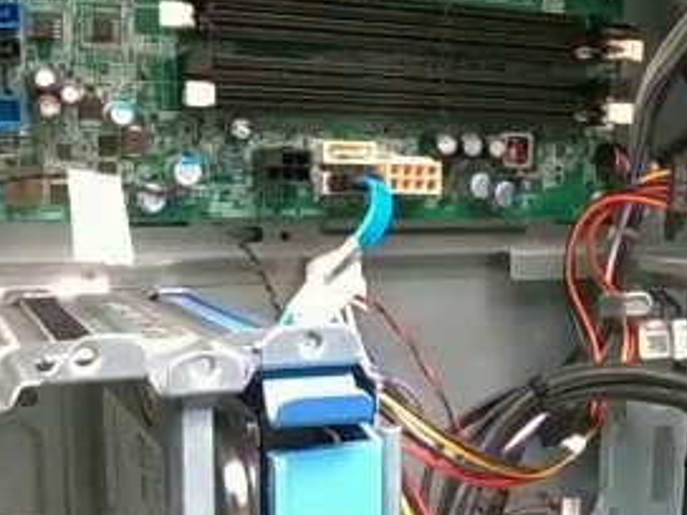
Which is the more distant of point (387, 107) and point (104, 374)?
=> point (387, 107)
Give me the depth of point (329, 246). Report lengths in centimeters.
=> 32.9
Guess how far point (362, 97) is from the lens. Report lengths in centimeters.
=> 31.2
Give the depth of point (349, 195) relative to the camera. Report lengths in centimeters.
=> 31.5
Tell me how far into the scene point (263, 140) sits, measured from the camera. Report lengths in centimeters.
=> 30.5
